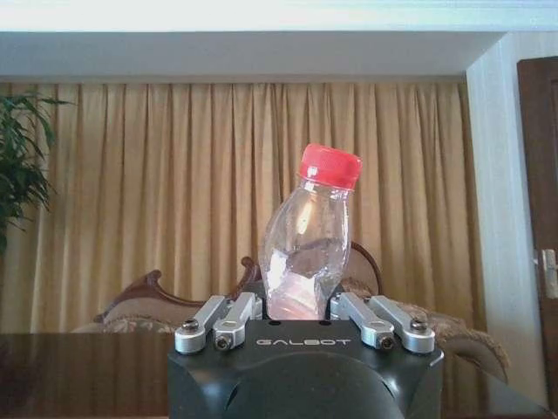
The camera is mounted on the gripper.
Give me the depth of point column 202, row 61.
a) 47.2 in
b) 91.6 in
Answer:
b
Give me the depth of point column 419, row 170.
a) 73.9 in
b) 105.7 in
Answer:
b
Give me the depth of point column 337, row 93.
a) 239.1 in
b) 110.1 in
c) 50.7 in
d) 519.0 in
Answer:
b
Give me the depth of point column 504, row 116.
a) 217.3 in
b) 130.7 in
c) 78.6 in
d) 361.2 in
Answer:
c
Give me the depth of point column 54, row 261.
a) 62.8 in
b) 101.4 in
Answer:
b
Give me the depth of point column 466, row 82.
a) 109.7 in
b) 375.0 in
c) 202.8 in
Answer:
a
